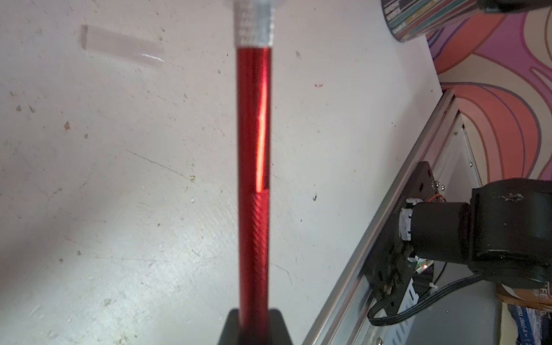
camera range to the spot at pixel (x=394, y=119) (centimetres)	38.7
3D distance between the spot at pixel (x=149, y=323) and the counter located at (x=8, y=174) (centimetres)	10.0
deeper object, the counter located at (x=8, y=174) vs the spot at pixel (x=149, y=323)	spot at pixel (x=149, y=323)
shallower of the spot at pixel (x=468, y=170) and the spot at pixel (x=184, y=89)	spot at pixel (x=184, y=89)
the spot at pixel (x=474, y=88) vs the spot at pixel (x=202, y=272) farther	spot at pixel (x=474, y=88)
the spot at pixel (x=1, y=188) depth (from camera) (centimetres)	12.1
